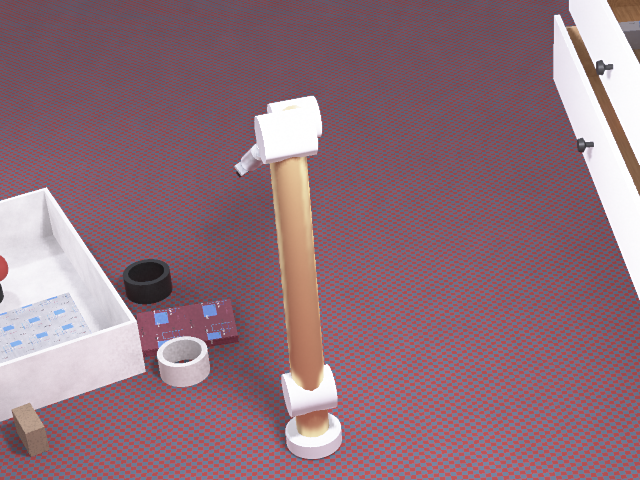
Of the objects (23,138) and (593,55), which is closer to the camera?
(593,55)

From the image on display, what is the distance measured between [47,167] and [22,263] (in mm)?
438

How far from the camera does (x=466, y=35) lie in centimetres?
393.6

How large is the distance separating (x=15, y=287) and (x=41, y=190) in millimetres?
241

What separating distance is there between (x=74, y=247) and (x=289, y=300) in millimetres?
826

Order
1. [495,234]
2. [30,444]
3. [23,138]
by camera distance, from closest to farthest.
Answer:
[30,444] → [495,234] → [23,138]

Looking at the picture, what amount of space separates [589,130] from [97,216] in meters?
1.21

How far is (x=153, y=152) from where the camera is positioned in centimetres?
349.0

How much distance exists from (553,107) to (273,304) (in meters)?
1.04

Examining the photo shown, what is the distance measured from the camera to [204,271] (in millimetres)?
3016

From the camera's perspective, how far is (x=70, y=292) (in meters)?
2.98

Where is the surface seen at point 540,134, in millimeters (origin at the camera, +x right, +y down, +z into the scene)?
(536, -256, 3418)

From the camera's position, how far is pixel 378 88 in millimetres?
3697

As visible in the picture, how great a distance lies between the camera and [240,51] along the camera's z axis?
3960 millimetres

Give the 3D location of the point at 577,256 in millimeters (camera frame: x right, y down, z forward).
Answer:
(541, 35, 2957)

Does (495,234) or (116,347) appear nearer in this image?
(116,347)

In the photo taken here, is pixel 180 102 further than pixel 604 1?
Yes

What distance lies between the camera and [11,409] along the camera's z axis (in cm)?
257.3

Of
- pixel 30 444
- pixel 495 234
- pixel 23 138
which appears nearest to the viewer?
pixel 30 444

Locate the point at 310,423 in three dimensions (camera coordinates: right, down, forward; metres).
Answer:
(-0.017, 0.320, 2.457)

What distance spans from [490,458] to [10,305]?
1103mm

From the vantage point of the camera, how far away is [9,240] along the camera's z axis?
314.3 cm

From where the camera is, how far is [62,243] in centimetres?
310.9
